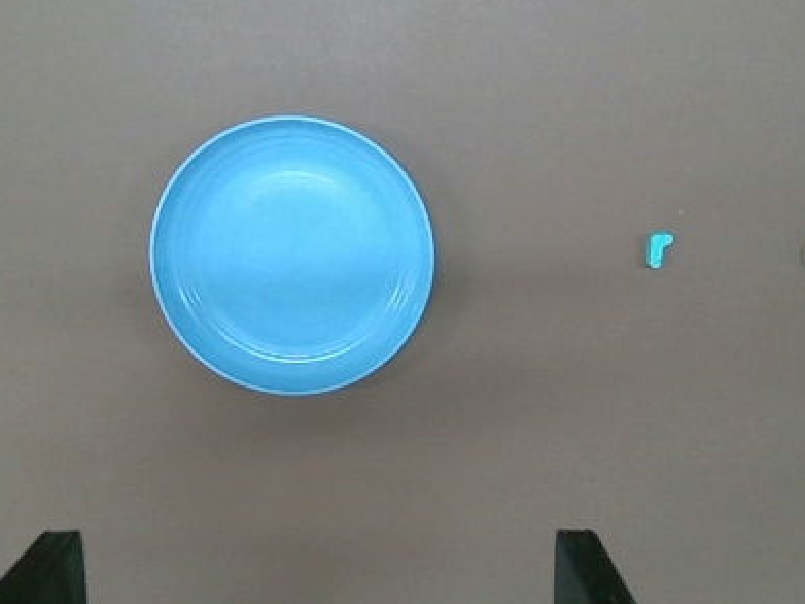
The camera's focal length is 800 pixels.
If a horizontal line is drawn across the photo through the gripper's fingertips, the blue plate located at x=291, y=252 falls above it.
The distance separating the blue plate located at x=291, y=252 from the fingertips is 41.5 centimetres.
